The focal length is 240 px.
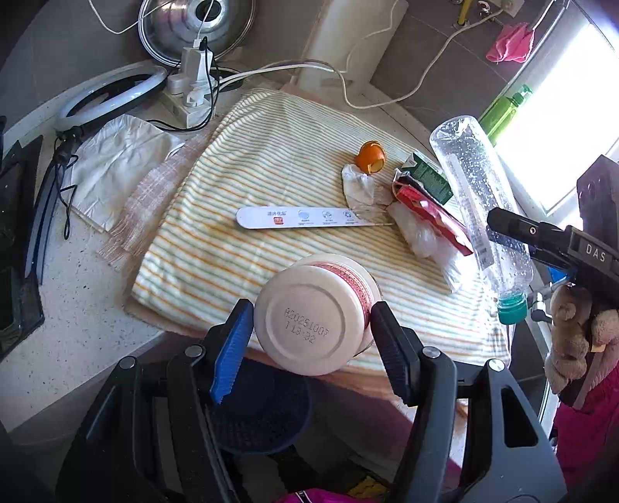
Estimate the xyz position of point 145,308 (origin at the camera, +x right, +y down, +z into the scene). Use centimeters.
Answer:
(-15.3, 5.9, 17.8)

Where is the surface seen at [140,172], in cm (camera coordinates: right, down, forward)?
(-21.7, -9.3, 23.8)

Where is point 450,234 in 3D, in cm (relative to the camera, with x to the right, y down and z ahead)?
(18.1, -1.4, 27.1)

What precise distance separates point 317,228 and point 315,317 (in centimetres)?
18.3

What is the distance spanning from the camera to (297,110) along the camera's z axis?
1.285 feet

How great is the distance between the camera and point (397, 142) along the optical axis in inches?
18.60

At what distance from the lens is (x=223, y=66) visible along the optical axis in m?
0.45

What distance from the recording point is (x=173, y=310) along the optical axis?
0.18 m

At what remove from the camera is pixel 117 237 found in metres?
0.19

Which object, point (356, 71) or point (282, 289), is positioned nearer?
point (282, 289)

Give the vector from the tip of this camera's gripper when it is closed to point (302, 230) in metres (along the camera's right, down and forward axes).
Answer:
(-0.009, -0.052, 0.137)

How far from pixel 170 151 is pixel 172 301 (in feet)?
0.66

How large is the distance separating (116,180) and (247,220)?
0.19m

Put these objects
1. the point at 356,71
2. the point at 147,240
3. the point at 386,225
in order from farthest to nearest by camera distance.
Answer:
the point at 356,71 > the point at 386,225 > the point at 147,240

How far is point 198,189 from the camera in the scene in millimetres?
243

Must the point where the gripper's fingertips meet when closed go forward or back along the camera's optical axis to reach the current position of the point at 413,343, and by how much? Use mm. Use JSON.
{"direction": "back", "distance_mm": 52}

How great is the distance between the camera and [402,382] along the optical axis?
0.06 meters

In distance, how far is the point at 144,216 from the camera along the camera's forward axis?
0.681 feet

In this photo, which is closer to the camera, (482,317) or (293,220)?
(293,220)

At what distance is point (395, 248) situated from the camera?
0.30 meters

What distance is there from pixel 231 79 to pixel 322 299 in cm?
45.1

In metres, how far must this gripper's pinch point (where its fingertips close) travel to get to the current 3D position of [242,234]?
0.14

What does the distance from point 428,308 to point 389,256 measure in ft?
0.27

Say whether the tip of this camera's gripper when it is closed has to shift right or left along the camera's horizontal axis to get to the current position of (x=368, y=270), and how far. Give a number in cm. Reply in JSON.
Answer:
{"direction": "right", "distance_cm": 6.7}

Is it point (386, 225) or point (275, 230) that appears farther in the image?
point (386, 225)

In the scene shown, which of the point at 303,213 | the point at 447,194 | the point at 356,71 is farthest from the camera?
the point at 356,71

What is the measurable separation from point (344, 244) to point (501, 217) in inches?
6.95
